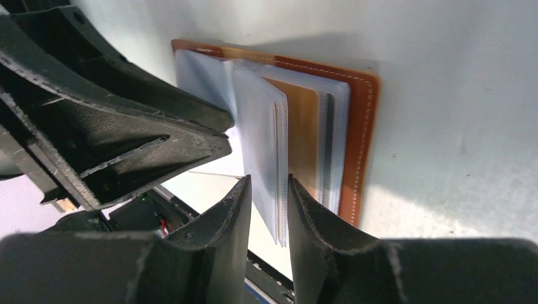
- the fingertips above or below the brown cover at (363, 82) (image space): below
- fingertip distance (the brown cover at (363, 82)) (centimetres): 7
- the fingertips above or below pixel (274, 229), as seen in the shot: above
